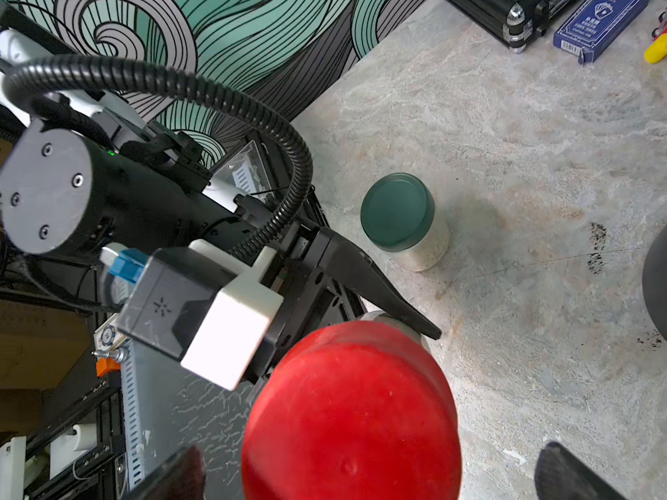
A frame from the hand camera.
Input: If the robot picked up the dark green lid located at (398, 208), which way would it have to carry it in the image to reach the red lid located at (351, 441), down or up? Return JSON.
Output: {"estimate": "down"}
Input: which way do i move the gripper sideways to line up with the dark green lid located at (398, 208)? Return JSON.
Output: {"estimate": "right"}
Input: Moving the red lid located at (351, 441) so it sits at the dark green lid located at (398, 208): farther from the camera, or closer to the camera? Return JSON.
Output: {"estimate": "farther"}
